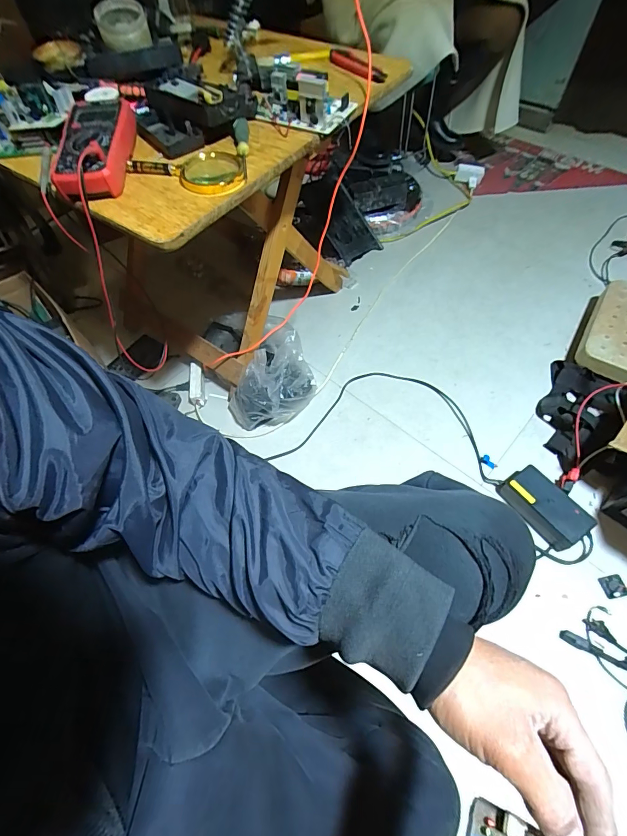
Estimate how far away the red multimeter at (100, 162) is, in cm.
56.7
